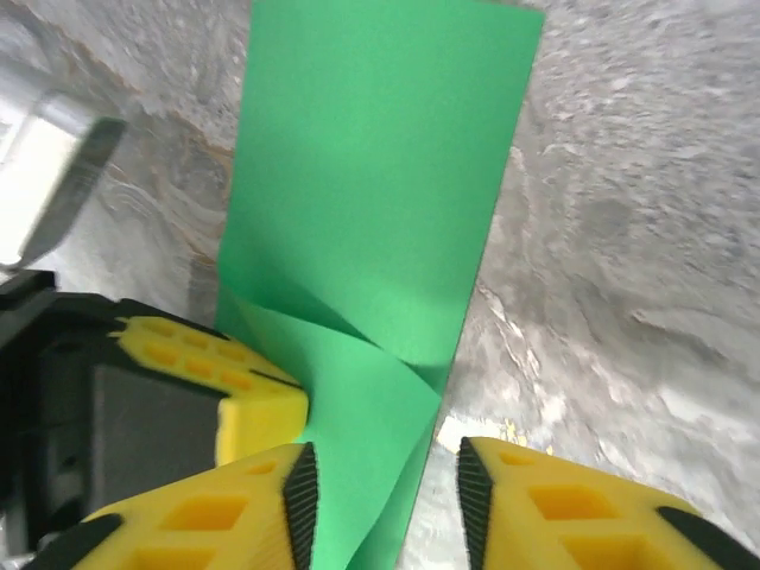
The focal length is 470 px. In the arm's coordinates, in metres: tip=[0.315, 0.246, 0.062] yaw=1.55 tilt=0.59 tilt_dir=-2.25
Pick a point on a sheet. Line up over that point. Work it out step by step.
Sheet: pixel (380, 178)
Spot straight below the gripper: (464, 389)
Offset right in the picture ≈ -0.025 m
Offset up in the picture ≈ 0.062 m
Picture right, in the arm's axes = (cos(yaw), sin(yaw)) = (cos(1.55), sin(1.55)) = (0.021, 1.000)
Picture up, in the arm's axes = (-sin(yaw), cos(yaw)) = (-1.000, 0.021)
Move = offset right * picture right + offset up * picture up = -0.025 * (0.021, 1.000) + 0.062 * (-1.000, 0.021) = (-0.063, -0.024) m
Goal = tip + move = (0.315, 0.246) + (-0.063, -0.024) = (0.252, 0.222) m
Length of the move = sqrt((-0.063)^2 + (-0.024)^2) = 0.067 m
Lined up before the move (within 0.02 m)? 0.067 >= 0.02, so no
